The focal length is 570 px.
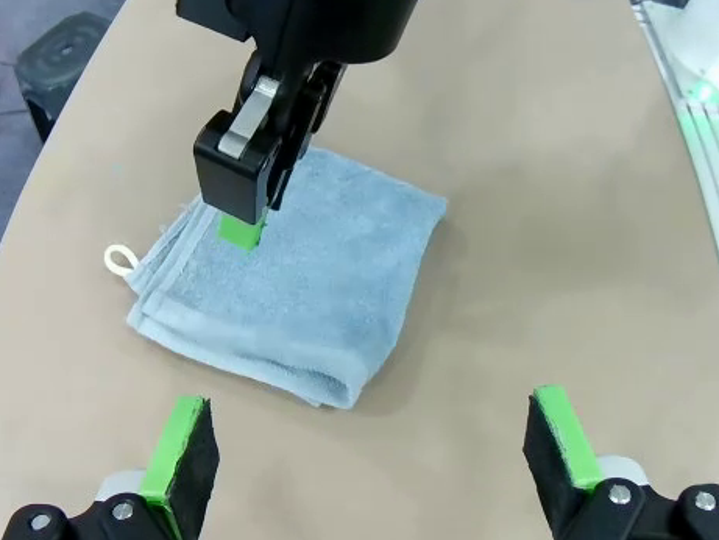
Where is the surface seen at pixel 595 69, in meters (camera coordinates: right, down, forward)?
(0.236, -0.200, 0.508)

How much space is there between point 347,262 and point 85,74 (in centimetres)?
35.2

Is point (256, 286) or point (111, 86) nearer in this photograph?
point (256, 286)

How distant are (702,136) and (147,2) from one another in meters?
0.73

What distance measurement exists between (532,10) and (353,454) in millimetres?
494

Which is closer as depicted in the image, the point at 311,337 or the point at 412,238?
the point at 311,337

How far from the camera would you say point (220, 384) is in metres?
0.36

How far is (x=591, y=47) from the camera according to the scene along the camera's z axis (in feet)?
1.72

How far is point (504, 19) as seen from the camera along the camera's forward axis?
543mm

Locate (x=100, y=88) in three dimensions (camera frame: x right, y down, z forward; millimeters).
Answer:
(-254, -176, 494)

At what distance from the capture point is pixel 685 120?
66.5 cm

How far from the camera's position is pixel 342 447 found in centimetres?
33.7

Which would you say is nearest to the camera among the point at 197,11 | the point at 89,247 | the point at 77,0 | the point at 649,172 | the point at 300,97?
the point at 197,11

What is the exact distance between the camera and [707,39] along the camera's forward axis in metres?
0.65

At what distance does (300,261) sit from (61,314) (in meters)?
0.18

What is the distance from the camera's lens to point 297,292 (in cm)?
38.4

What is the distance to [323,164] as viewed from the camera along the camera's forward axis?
43.5cm

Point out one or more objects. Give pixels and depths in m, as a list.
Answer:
- towel (323, 287): 0.386 m
